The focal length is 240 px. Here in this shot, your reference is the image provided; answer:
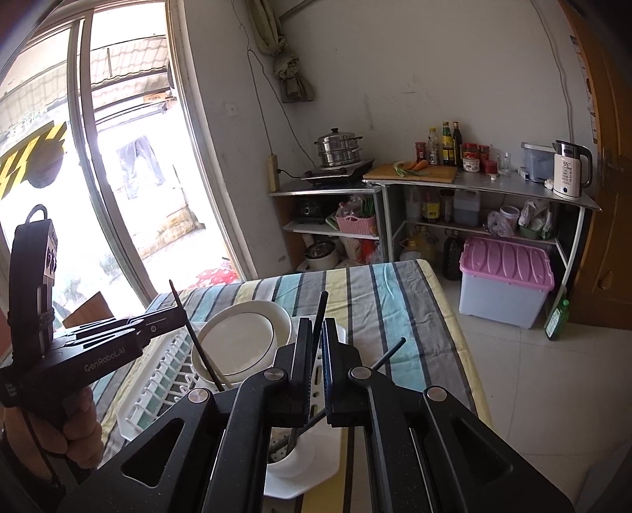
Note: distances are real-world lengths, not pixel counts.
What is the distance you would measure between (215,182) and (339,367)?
4.714ft

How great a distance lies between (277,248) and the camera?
1662 millimetres

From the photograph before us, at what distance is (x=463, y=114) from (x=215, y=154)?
4.653ft

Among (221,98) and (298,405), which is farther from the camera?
(221,98)

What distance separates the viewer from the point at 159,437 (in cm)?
4.6

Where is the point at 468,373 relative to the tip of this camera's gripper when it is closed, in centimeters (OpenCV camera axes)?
(20.8, 11.2, 12.8)

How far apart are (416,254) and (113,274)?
5.658ft

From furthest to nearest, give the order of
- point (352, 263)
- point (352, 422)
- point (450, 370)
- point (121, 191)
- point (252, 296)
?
point (121, 191), point (352, 263), point (252, 296), point (450, 370), point (352, 422)

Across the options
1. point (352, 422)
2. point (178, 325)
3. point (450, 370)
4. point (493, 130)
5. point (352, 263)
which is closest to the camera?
point (352, 422)

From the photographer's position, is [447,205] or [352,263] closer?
[447,205]

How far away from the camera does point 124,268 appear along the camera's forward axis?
976 millimetres

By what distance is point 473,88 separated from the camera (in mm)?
845

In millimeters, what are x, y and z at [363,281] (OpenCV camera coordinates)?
(102, 34, 491)

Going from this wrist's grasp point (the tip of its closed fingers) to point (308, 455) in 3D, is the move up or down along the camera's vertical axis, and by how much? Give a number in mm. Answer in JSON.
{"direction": "down", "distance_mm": 164}

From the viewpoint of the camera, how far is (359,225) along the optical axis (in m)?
1.270

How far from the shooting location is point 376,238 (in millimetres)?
1261

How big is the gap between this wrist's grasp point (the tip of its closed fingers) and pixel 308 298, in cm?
35.5

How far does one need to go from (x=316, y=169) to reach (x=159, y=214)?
2.454 meters

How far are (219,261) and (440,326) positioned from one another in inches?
92.34

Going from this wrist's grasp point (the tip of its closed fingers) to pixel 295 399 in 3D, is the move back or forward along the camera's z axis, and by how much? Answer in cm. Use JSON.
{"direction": "back", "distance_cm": 5.9}

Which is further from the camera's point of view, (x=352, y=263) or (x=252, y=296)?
(x=352, y=263)

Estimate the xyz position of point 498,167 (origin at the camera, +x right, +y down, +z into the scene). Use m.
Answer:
(0.991, -0.524, 0.949)

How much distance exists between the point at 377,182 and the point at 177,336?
1042 millimetres

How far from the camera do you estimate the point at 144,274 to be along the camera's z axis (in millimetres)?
1052

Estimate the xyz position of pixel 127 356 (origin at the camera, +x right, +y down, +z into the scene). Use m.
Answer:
(-0.115, 0.056, 0.109)

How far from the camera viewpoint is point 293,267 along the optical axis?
71.68 inches

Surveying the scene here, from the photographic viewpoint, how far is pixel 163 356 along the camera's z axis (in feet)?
1.317
